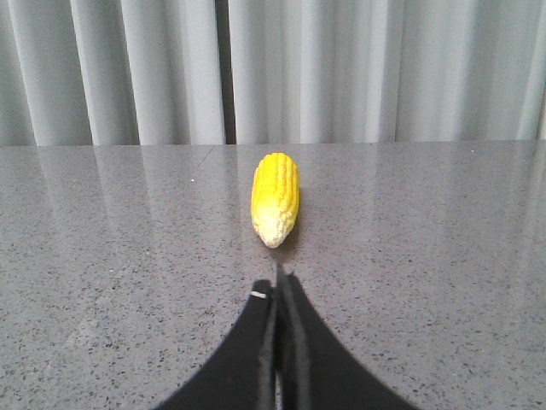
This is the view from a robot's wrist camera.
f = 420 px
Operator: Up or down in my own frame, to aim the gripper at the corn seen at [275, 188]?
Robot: down
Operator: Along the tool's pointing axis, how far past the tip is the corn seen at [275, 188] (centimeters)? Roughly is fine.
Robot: 27
